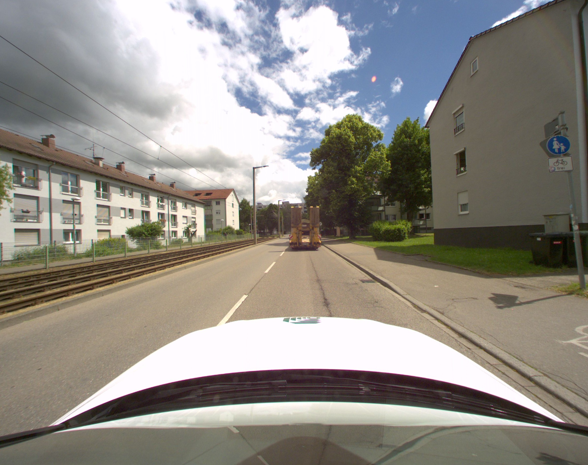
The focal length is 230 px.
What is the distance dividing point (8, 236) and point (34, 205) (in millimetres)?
3205

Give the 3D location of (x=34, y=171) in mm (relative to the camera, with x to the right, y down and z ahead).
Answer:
(-22551, -5205, 20338)

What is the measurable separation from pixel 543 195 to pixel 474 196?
3.95m

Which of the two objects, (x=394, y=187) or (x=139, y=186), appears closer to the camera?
(x=394, y=187)

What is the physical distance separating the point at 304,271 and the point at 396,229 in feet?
52.2

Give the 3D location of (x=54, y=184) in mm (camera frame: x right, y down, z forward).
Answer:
(-21954, -4308, 21422)

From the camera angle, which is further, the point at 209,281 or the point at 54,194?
the point at 54,194

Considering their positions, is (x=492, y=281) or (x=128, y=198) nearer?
(x=492, y=281)

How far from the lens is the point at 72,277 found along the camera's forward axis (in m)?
9.84

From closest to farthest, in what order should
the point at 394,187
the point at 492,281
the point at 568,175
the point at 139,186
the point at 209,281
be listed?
the point at 492,281, the point at 209,281, the point at 568,175, the point at 394,187, the point at 139,186

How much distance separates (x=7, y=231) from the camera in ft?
59.1

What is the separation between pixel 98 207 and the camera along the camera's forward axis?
2582cm

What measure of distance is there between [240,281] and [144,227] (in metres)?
26.1

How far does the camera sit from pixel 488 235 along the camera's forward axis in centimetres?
1224

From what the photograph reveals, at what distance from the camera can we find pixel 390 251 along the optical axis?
1333cm

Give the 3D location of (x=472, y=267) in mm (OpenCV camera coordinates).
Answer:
(5639, 1098, 7090)

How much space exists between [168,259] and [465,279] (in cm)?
1478

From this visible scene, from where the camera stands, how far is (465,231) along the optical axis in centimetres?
1410

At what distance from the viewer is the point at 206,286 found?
21.4 ft

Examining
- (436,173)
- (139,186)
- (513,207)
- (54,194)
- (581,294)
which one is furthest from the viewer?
(139,186)

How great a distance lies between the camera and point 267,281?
705cm

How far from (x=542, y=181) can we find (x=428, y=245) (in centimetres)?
750

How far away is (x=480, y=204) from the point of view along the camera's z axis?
503 inches
